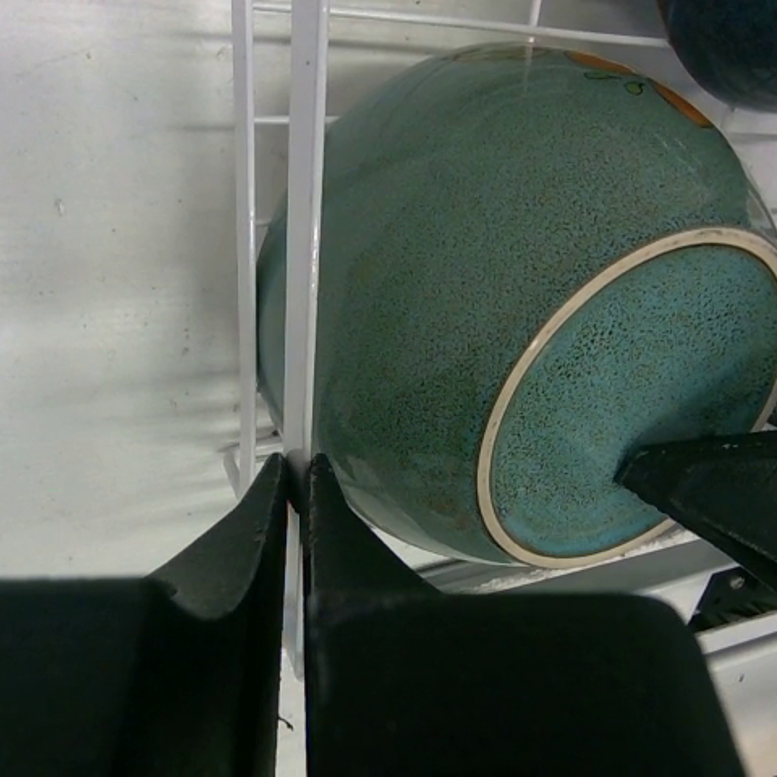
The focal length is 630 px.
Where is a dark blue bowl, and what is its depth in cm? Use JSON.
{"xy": [763, 55], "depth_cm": 16.7}
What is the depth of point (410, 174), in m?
0.14
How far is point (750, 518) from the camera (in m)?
0.14
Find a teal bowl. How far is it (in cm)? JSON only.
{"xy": [557, 290], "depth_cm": 12.8}
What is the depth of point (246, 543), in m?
0.10
